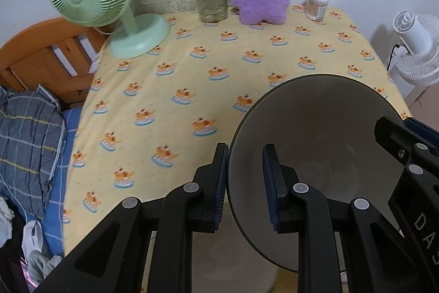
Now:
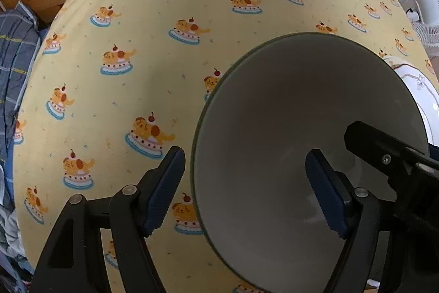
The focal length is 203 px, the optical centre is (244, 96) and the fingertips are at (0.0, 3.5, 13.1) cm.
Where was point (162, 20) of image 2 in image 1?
[146, 146]
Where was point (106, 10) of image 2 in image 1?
[109, 136]
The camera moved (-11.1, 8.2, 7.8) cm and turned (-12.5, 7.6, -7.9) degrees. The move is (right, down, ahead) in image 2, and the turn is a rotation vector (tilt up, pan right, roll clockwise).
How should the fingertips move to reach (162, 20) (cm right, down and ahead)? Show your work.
In image 1: (146, 146)
Lens distortion: too large to triangulate
Estimated depth ≈ 20.6 cm
Right of the camera ≈ -9.3 cm
Down from the camera ≈ -8.6 cm
From the fingertips = (right, down, depth) − fingertips = (-9.3, -8.6, 20.6) − (0.0, 3.5, 13.1) = (-9.3, -12.1, 7.5) cm
Between the fingers? no
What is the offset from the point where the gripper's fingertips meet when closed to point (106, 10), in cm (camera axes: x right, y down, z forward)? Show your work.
In image 1: (109, 136)
Lens distortion: too large to triangulate
Estimated depth ≈ 19.7 cm
Right of the camera ≈ -17.7 cm
Down from the camera ≈ -11.0 cm
From the fingertips = (right, down, depth) − fingertips = (-17.7, -11.0, 19.7) − (0.0, 3.5, 13.1) = (-17.7, -14.5, 6.6) cm
Between the fingers? no
